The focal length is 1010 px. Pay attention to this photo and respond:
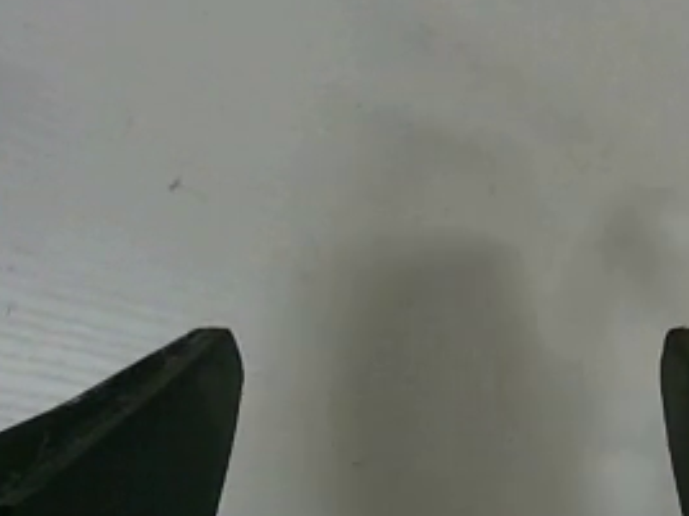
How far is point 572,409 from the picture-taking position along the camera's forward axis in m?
0.417

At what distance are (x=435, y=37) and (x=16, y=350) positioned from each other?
215mm

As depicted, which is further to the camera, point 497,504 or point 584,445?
point 584,445

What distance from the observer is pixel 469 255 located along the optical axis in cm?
39.5

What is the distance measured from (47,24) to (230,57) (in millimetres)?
62

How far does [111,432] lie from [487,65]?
34.8 centimetres

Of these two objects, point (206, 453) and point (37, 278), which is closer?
point (206, 453)

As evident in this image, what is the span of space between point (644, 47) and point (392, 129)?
20.7 cm

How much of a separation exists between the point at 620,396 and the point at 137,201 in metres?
0.241

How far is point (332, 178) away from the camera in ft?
1.174

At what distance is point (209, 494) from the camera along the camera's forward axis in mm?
140

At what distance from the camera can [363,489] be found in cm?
33.7

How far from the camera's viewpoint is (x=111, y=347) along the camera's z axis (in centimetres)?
29.2

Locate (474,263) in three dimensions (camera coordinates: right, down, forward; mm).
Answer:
(52, 2, 397)

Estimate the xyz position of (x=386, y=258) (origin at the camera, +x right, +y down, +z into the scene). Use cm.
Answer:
(1.6, 0.0, 36.7)

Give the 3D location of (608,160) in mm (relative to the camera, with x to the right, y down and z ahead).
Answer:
(128, -47, 474)

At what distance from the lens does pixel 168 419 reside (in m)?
0.123

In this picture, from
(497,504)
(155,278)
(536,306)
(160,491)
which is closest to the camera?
(160,491)

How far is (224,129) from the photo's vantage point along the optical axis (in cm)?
33.2

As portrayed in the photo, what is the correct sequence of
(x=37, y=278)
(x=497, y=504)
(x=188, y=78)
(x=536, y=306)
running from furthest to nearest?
(x=536, y=306)
(x=497, y=504)
(x=188, y=78)
(x=37, y=278)

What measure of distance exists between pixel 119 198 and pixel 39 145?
27 mm

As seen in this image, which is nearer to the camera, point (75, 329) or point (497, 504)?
point (75, 329)

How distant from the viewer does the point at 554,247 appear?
43.2cm
